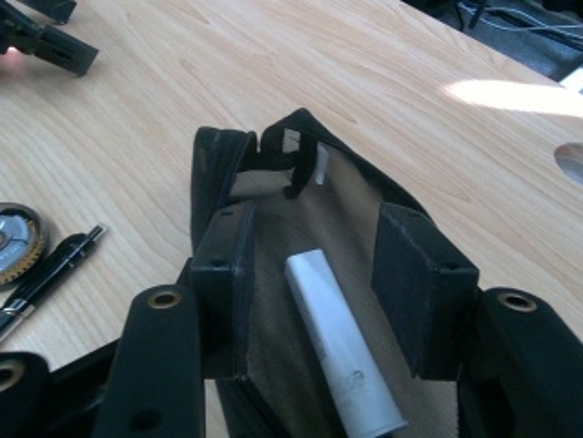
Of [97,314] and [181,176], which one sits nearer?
[97,314]

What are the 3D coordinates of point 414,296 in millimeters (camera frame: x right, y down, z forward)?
(25, 16, 83)

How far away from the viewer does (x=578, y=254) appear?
9.77 inches

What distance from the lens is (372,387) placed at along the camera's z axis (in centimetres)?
16.1

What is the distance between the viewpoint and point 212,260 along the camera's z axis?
0.08 meters

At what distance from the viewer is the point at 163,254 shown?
218 mm

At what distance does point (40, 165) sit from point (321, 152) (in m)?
0.18

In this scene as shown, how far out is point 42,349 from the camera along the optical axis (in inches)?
7.13

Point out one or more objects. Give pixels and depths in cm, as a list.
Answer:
- case [221, 168]: 16.5 cm
- white tube [341, 353]: 16.9 cm

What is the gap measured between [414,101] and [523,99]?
0.10 metres

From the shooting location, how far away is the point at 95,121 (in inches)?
10.76

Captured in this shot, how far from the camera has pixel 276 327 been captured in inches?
7.80

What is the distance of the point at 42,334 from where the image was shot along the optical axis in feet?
0.61

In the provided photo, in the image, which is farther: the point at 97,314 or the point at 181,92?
the point at 181,92

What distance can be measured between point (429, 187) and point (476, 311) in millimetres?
207

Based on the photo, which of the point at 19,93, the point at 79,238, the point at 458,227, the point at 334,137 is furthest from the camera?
the point at 19,93

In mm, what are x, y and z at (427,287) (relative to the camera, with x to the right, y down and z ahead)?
(26, 13, 76)

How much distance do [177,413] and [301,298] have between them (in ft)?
0.48
